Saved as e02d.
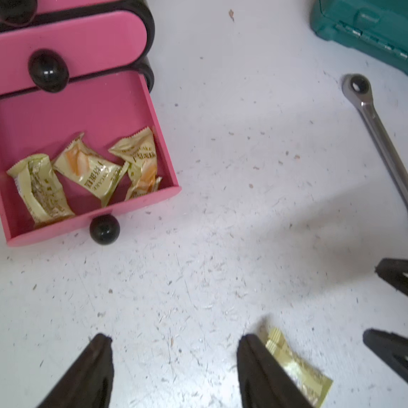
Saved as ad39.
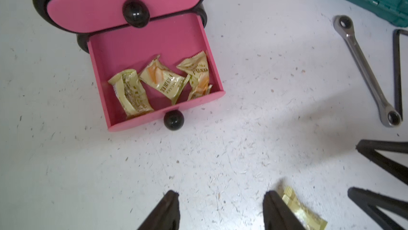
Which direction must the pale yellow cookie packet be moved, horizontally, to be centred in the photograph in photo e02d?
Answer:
right
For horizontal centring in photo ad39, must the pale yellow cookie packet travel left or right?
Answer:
right
